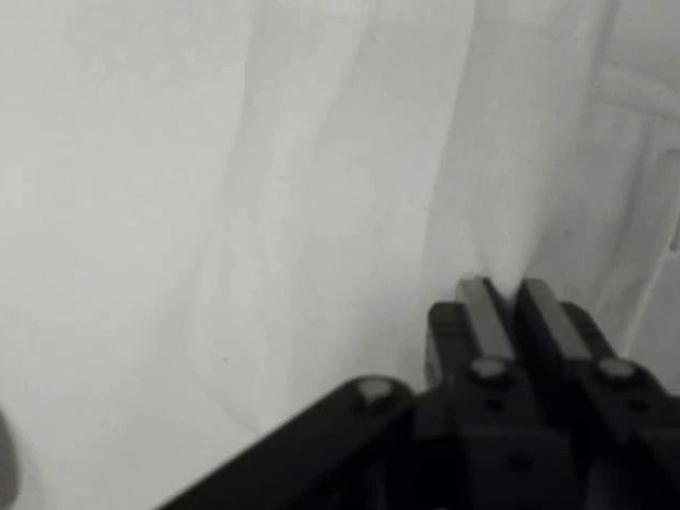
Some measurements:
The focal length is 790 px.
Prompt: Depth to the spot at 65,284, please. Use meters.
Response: around 0.316 meters

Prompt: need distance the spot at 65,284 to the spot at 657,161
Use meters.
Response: around 0.224 meters

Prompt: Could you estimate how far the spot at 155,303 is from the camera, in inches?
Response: around 12.2 inches

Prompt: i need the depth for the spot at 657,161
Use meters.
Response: around 0.261 meters

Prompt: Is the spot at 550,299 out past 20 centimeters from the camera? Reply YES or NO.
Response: NO

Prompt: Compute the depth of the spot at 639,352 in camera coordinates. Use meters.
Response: around 0.282 meters

